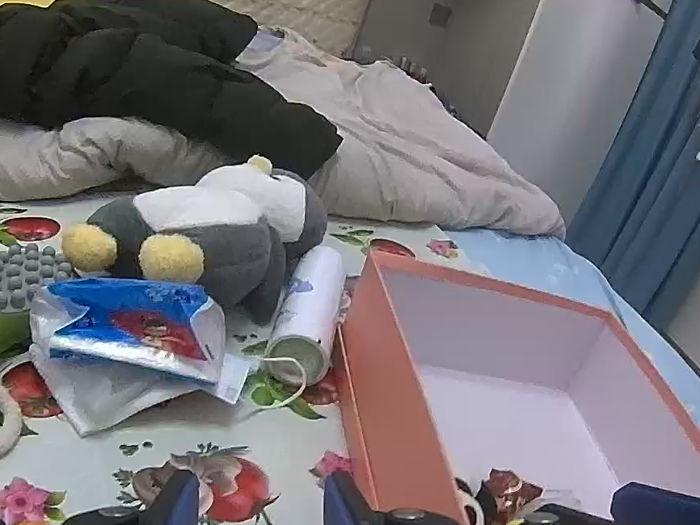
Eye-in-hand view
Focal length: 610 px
Prompt: With y measured upward from the image's bottom edge, which of the plush penguin or the blue-and-silver packets @ (135, 331) comes first when sorting by y ascending?
Response: the blue-and-silver packets

Prompt: With the gripper at the image centre, which of its sides is less likely to bump the blue-and-silver packets @ (135, 331), right or left?
Response: right

